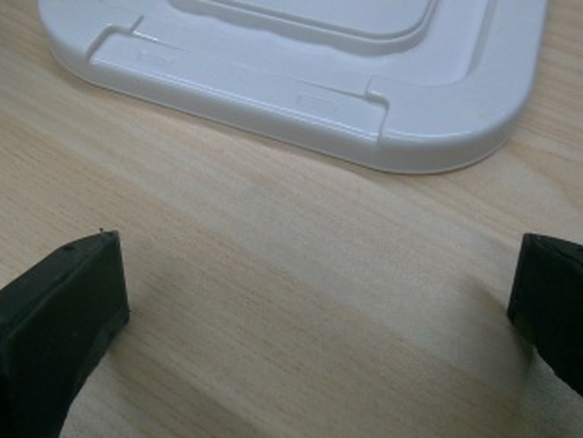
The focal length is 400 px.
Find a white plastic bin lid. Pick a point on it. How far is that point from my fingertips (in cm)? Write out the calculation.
Where the fingertips would meet: pixel (313, 241), depth ≈ 11.2 cm
White plastic bin lid: pixel (306, 62), depth ≈ 12.6 cm
Forward = object depth - fingertip depth = 12.6 - 11.2 = 1.4 cm
Right of the fingertips ≈ -0.1 cm
Down from the fingertips ≈ -5.6 cm
Distance = √(forward² + right² + down²) = √(1.4² + (-0.1)² + (-5.6)²) = 5.8 cm
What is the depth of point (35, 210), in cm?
11.0
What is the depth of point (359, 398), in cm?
8.8
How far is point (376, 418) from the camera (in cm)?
8.6
